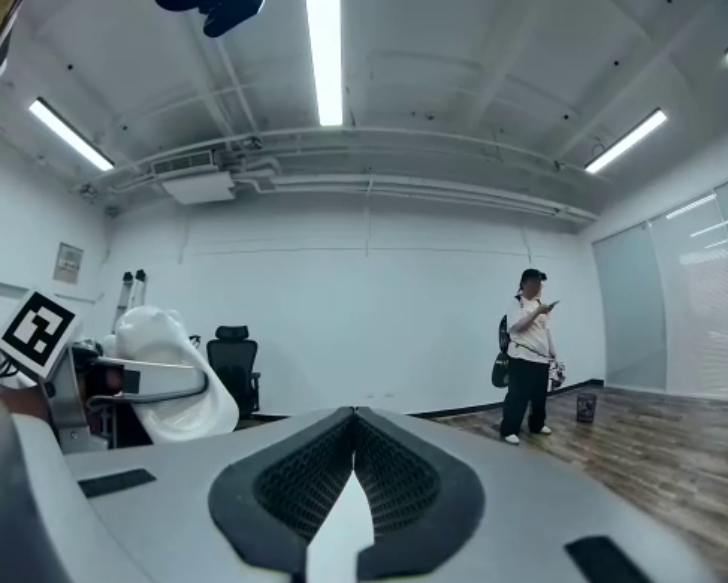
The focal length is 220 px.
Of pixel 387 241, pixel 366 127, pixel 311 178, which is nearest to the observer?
pixel 366 127

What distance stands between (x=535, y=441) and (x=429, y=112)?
3947 millimetres

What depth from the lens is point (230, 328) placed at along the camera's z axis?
2.131m

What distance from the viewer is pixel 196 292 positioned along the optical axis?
2579mm

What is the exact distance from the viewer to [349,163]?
2800 mm

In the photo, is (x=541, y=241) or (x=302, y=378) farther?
(x=541, y=241)

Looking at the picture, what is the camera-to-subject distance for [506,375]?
199.6 cm

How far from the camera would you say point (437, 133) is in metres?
1.987

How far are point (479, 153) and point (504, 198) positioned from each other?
718mm

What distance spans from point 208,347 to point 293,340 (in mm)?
961

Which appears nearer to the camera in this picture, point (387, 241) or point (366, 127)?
point (366, 127)

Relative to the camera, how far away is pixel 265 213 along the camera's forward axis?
112.05 inches

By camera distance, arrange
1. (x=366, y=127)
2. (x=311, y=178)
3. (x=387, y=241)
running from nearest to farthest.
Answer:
(x=366, y=127)
(x=311, y=178)
(x=387, y=241)

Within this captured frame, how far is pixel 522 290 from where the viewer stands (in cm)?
195.9

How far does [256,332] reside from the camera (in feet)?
8.424

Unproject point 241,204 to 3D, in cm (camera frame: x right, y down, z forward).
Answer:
(-172.9, -125.0, 284.2)

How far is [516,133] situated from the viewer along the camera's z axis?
2.603m

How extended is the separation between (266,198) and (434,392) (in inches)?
135.05

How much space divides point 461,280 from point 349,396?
2.072 meters

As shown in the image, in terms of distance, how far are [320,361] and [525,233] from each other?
11.817 feet

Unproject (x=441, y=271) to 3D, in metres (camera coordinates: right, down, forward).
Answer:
(1.027, -0.267, 2.892)

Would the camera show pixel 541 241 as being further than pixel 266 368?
Yes

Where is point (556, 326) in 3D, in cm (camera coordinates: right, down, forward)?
(302.9, 53.6, 291.0)
